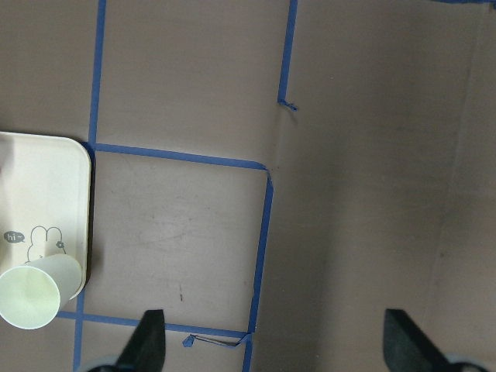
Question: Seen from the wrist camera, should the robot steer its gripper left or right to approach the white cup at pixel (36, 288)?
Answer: left

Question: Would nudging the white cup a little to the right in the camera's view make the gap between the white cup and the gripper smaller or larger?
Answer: smaller

